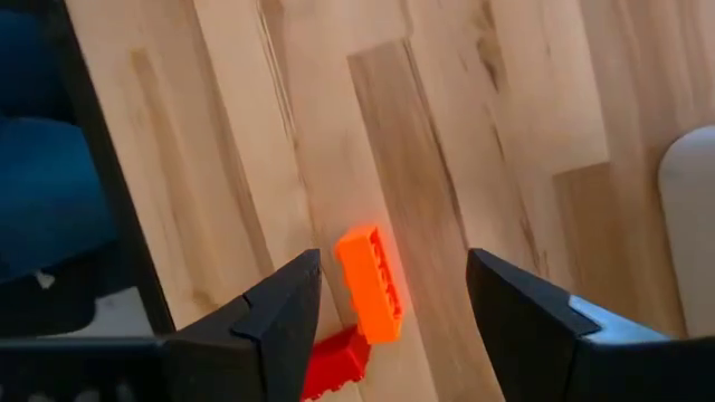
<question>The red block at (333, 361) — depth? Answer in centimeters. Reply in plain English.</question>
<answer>Around 22.2 cm.</answer>
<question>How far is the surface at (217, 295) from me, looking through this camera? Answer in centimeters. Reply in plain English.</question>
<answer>It's 26.4 cm away.</answer>
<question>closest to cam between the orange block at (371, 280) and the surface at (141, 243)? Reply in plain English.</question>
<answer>The orange block at (371, 280) is closer.</answer>
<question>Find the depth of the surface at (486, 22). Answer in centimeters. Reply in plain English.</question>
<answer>It's roughly 20.6 cm from the lens.</answer>
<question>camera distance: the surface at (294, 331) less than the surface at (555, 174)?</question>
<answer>yep</answer>
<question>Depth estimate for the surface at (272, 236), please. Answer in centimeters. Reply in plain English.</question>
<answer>It's about 25.0 cm away.</answer>
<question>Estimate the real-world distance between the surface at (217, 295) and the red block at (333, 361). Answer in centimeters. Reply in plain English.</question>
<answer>It comes to 10.3 cm.</answer>
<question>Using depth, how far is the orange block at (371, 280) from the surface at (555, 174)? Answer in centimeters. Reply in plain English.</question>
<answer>I get 12.5 cm.</answer>
